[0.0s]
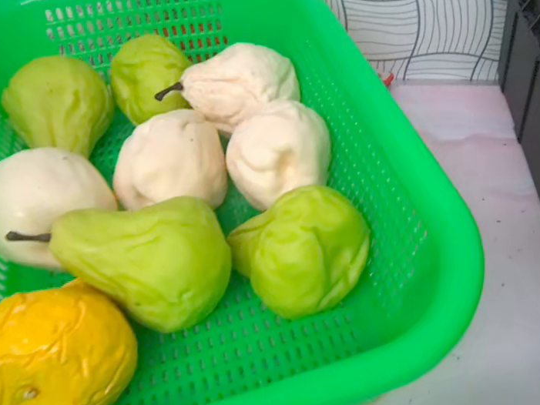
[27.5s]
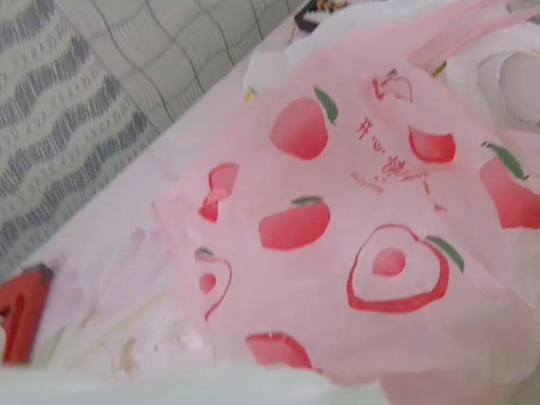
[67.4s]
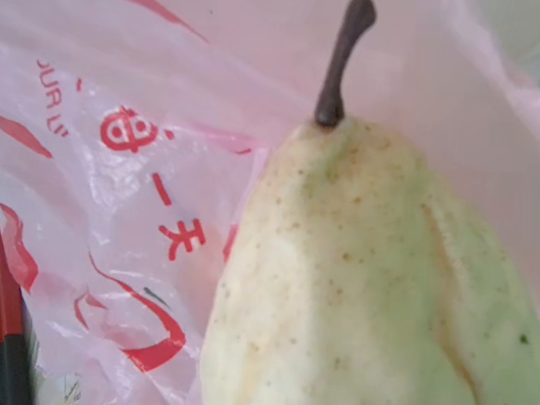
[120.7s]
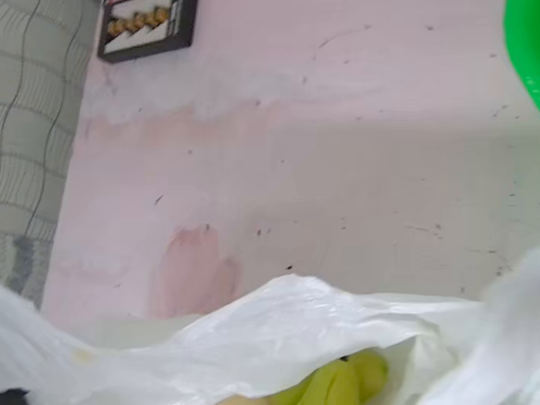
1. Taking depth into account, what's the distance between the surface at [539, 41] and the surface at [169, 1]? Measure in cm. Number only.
45
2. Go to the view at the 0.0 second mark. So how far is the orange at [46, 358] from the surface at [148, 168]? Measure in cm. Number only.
12
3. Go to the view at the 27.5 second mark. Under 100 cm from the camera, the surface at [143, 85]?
yes
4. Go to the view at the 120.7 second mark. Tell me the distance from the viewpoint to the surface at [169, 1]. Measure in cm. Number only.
62
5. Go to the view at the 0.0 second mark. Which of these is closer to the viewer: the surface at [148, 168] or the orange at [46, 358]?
orange at [46, 358]
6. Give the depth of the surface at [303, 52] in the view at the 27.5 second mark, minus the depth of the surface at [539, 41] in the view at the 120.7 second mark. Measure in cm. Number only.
26
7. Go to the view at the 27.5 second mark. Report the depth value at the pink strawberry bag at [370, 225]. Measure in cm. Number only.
33
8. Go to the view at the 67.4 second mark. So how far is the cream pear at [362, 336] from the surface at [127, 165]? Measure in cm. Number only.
11
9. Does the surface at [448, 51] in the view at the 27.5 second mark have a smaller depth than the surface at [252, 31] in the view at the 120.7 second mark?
yes
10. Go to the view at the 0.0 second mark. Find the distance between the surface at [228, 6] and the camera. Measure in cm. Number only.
41
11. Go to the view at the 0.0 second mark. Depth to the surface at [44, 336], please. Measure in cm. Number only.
24
